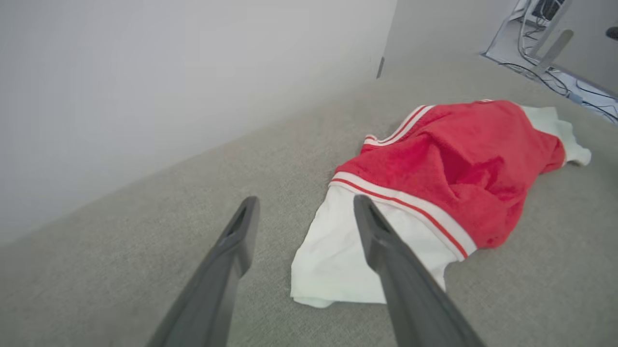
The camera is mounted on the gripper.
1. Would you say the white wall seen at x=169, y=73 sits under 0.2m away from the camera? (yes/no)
No.
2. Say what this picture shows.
The picture shows a gripper's two dark fingers near a crumpled red and white cloth item on a grey surface.
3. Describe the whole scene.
A red and white piece of fabric, possibly a garment, lies crumpled on a grey surface in front of a plain pale wall. Two dark gripper fingers reach in from the bottom of the view. Some cables are visible in the upper right corner.
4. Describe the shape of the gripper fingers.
They are long and narrow, tapering toward blunt tips.
